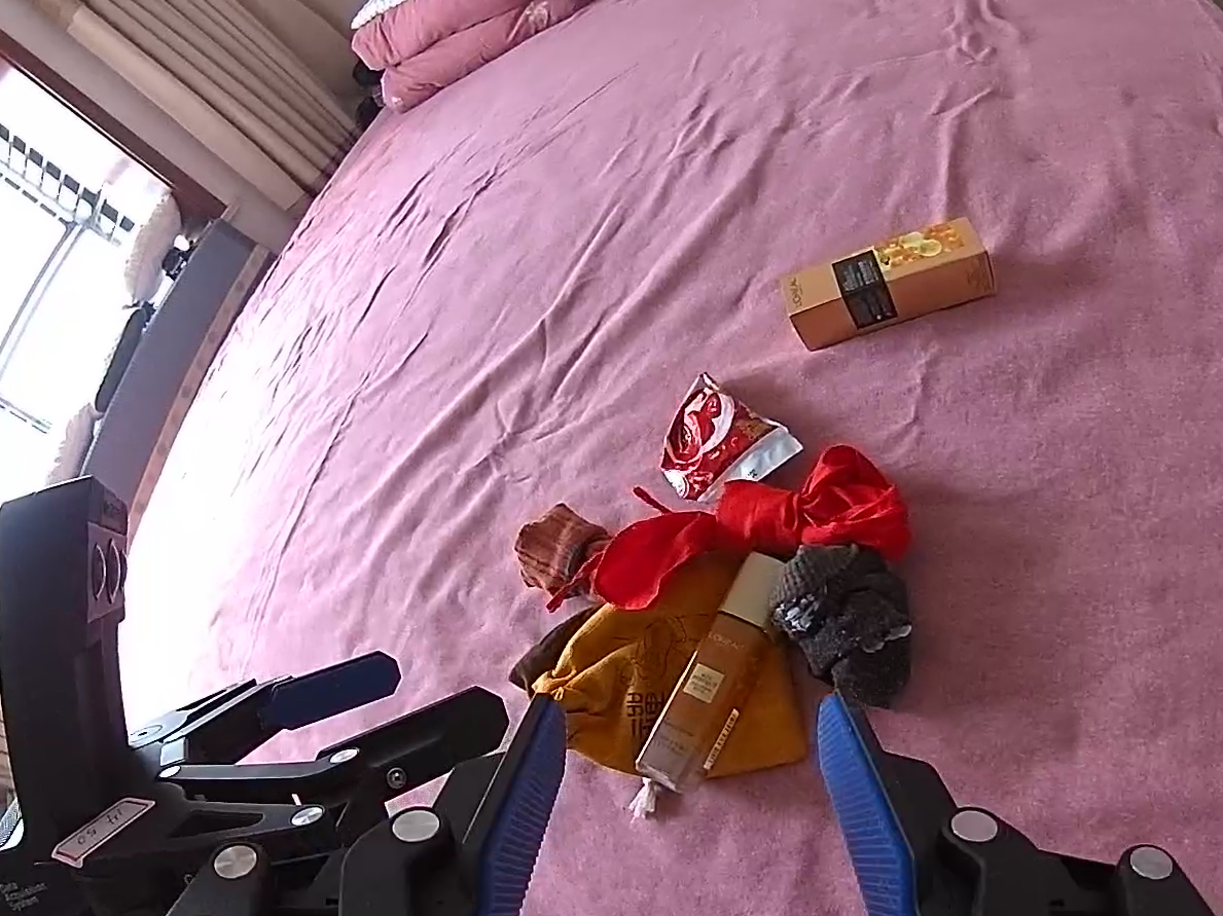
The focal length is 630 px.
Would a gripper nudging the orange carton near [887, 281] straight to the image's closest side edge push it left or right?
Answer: right
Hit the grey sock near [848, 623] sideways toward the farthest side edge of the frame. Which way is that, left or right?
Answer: left
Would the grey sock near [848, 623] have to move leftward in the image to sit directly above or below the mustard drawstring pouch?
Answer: yes
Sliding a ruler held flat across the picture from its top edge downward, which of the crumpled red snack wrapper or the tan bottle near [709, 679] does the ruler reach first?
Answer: the crumpled red snack wrapper
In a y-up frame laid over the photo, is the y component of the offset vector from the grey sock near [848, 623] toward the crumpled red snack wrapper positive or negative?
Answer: positive
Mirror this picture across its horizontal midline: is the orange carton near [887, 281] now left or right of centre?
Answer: right
